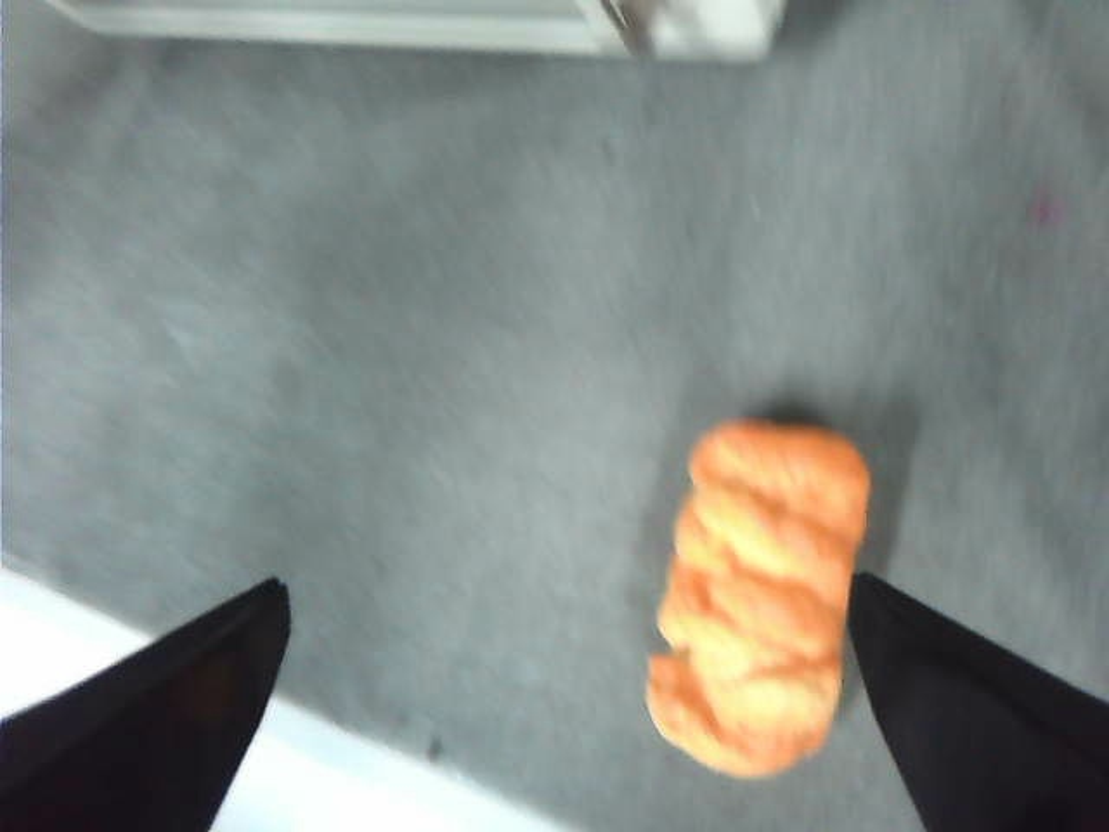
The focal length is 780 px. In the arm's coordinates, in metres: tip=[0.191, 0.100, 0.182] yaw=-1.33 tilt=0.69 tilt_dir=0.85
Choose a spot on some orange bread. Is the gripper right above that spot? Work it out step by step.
Orange bread: pixel (761, 595)
Where the gripper would land: (744, 583)
Offset right in the picture ≈ 0.004 m
Offset up in the picture ≈ -0.003 m
Picture right, in the arm's axes = (cos(yaw), sin(yaw)) = (cos(-1.33), sin(-1.33)) = (0.238, -0.971)
Picture up, in the arm's axes = (-sin(yaw), cos(yaw)) = (0.971, 0.238)
Move = offset right × picture right + offset up × picture up = 0.004 × (0.238, -0.971) + (-0.003) × (0.971, 0.238) = (-0.002, -0.005) m
Target = tip + move = (0.191, 0.100) + (-0.002, -0.005) = (0.189, 0.095) m
Distance to move = √((-0.002)² + (-0.005)²) = 0.005 m
Lined up (within 0.02 m)? 0.005 < 0.02, so yes
